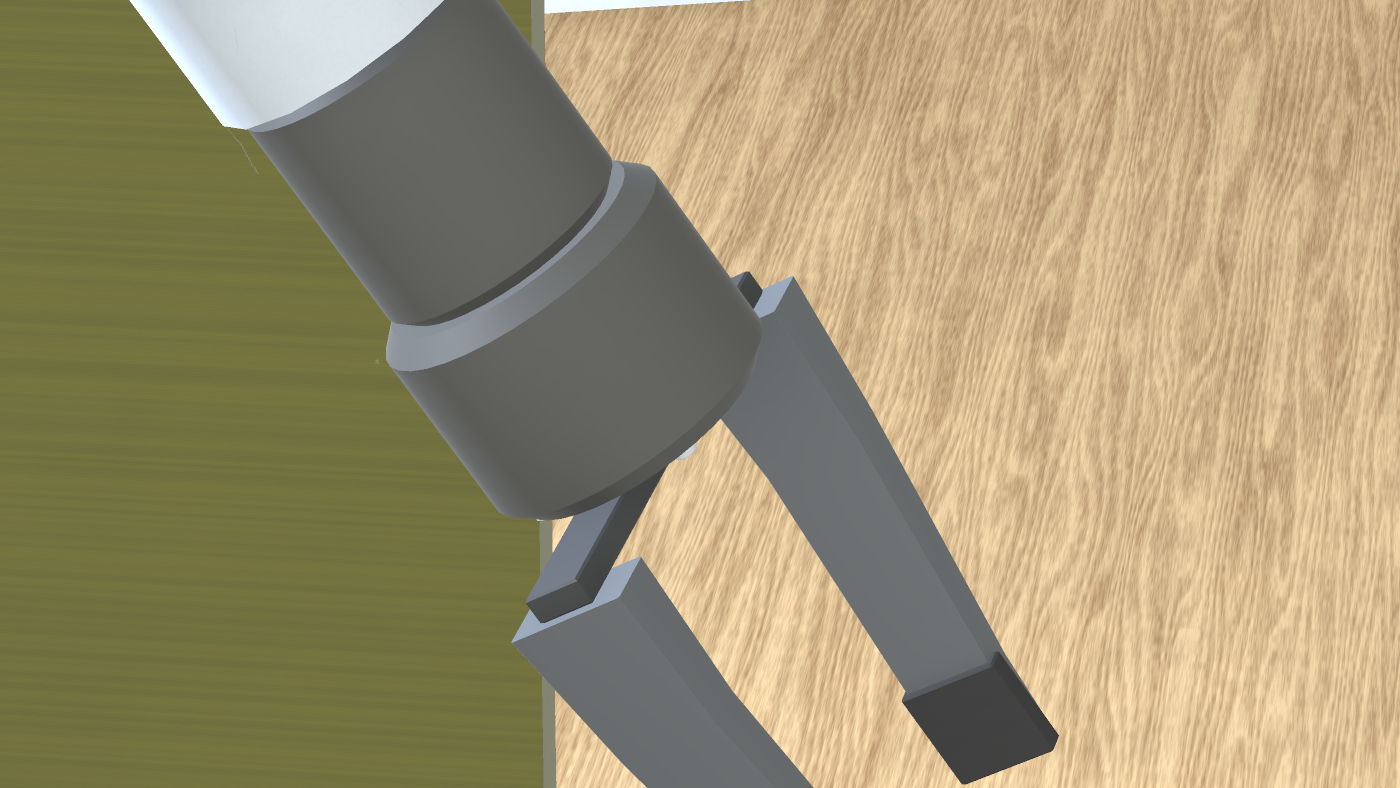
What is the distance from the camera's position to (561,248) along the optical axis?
3.683ft

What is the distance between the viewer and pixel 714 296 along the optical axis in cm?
113.6

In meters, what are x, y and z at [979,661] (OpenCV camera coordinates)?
(0.057, 0.054, 1.211)

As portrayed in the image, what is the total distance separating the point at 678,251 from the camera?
1.131 m

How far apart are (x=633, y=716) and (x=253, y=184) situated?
16.32 inches

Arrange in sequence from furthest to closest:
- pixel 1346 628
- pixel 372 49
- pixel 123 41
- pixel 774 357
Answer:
1. pixel 1346 628
2. pixel 123 41
3. pixel 774 357
4. pixel 372 49

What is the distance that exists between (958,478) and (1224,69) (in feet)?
2.646

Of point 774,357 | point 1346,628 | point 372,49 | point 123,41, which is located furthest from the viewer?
point 1346,628

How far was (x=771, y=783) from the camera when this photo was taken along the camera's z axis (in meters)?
1.130

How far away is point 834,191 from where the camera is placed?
4.148 m

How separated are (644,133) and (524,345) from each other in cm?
315.0

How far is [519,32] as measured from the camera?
3.704 ft

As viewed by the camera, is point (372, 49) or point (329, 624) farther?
point (329, 624)

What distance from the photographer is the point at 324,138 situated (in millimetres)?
1109

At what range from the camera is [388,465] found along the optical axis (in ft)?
5.037

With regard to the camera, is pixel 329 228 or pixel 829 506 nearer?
pixel 329 228

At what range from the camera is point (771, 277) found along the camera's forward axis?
3.993 meters

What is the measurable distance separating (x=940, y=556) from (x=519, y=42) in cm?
15.4

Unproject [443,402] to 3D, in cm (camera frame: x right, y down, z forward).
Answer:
(-4.9, 0.2, 113.2)

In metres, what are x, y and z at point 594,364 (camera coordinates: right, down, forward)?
(-0.020, -0.006, 1.120)

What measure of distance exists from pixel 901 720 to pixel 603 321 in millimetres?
2239

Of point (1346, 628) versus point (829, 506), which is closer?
point (829, 506)

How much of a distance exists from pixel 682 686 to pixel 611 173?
10.2 centimetres
